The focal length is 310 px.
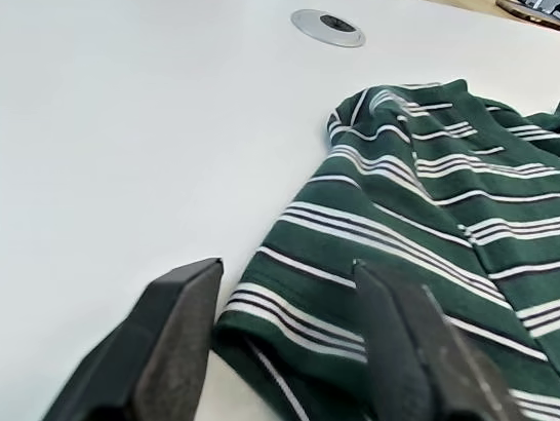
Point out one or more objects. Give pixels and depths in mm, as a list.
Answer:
- sleeve hem (282, 322): 91 mm

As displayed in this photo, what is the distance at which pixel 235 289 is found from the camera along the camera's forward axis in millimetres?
97

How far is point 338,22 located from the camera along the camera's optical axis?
275mm

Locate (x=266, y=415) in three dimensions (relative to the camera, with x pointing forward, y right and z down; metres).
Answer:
(0.085, -0.004, 0.059)

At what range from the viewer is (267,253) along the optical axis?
10.7cm

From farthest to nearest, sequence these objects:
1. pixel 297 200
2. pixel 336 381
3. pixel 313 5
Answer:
pixel 313 5 → pixel 297 200 → pixel 336 381

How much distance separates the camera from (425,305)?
6.8 cm

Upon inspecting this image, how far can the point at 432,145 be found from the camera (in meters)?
0.177

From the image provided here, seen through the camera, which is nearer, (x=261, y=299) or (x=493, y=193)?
(x=261, y=299)

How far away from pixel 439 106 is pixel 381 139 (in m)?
0.077

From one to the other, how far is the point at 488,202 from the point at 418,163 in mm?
38

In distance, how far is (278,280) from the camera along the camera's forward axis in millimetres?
101

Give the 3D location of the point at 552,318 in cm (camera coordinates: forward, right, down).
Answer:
(12.3, 11.1, 4.4)

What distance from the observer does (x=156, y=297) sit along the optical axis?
6.7 cm

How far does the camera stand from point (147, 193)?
0.400ft

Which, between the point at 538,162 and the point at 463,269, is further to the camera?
the point at 538,162

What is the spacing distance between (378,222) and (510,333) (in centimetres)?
6.0

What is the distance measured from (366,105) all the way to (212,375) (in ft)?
0.527
